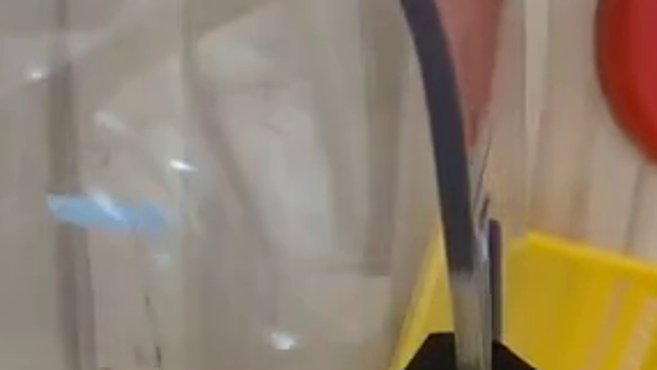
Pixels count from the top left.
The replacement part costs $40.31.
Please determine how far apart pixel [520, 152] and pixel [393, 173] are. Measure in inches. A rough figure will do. Roughly 2in.
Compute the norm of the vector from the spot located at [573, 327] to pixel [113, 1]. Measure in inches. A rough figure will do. Roughly 10in.
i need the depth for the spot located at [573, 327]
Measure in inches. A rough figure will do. Roughly 13in.
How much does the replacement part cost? The replacement part costs $40.31.
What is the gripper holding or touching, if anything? Possibly some clear plastic, but it's hard to tell.
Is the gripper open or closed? It looks closed or nearly closed.
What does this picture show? A blurry close-up shows a large see-through, shiny surface like clear plastic on the left, a dark curved strip near the gripper, and yellow and red objects on the right over a pale, wood-like surface.
